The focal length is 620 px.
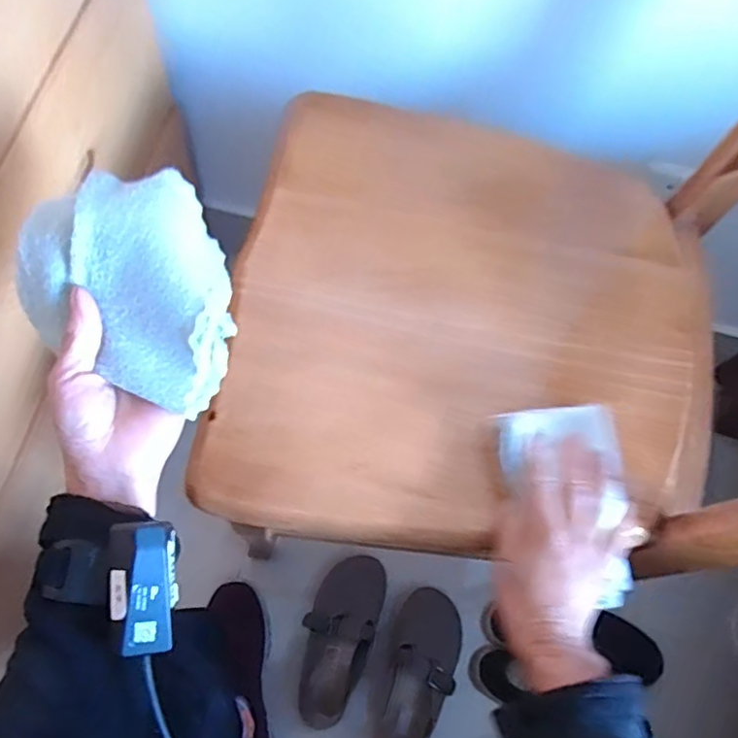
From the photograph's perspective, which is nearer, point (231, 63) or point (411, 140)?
point (411, 140)

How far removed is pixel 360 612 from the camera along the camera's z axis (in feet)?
2.464

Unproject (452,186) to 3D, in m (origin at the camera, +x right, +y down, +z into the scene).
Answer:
(0.073, -0.162, 0.605)

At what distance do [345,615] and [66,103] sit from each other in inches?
24.42

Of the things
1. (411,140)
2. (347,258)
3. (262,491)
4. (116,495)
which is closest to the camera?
(116,495)

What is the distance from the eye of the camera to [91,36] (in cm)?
55.4

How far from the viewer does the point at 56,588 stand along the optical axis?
0.306m

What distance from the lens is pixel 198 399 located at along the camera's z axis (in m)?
0.363

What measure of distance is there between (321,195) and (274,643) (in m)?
0.561

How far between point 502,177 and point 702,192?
0.558 feet

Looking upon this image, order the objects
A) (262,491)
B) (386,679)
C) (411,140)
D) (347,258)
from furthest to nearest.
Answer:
(386,679) → (411,140) → (347,258) → (262,491)

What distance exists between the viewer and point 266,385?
47.9cm

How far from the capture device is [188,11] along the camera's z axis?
68.4cm

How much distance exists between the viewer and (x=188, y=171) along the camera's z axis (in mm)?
824

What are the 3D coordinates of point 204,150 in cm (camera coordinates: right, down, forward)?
(-21.6, -27.6, 82.3)

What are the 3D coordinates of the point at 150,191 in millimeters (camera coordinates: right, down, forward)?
(-128, -100, 365)

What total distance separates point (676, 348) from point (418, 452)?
237 millimetres

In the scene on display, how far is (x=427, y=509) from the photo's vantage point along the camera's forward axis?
1.505ft

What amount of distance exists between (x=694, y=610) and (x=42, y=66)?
3.236ft

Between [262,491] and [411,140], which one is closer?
[262,491]

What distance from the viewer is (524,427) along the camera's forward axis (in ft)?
1.556

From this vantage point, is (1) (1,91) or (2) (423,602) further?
(2) (423,602)

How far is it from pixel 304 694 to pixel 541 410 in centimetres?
48.1
